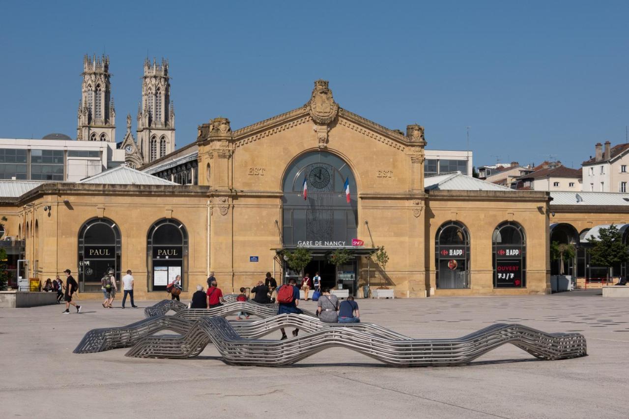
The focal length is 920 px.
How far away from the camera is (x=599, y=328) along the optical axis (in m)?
27.7

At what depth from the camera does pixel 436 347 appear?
58.0 feet

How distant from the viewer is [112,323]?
99.7ft

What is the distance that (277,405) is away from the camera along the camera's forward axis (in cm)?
1318

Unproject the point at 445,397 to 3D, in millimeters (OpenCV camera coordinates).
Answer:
(1987, 2848, 13906)

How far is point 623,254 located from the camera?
62750 mm

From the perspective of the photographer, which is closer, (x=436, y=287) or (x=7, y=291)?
(x=7, y=291)

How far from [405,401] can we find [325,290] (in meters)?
10.5

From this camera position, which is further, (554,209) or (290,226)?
(554,209)

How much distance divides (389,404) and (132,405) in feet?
12.2

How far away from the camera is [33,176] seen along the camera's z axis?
254ft

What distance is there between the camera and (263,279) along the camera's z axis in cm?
5369

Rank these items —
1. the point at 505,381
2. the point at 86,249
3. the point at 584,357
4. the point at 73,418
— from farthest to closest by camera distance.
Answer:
the point at 86,249 > the point at 584,357 > the point at 505,381 > the point at 73,418

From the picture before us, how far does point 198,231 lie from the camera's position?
177ft

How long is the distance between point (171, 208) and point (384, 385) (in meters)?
40.0

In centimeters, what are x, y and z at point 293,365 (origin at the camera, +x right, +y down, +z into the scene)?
(-41, 310, 1816)

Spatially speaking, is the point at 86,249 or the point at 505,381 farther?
the point at 86,249

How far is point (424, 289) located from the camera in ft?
186

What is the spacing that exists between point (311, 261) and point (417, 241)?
6.81 meters

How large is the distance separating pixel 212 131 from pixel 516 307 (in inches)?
832

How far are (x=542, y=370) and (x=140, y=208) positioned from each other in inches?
1534

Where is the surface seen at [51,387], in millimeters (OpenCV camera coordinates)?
(-4335, 2936, 15125)

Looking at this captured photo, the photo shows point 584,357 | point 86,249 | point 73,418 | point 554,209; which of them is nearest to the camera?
point 73,418
